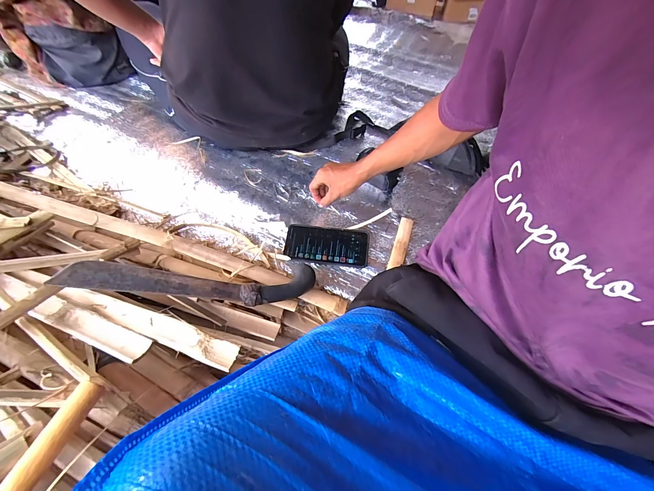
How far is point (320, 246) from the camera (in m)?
0.584
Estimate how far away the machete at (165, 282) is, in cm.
45.4
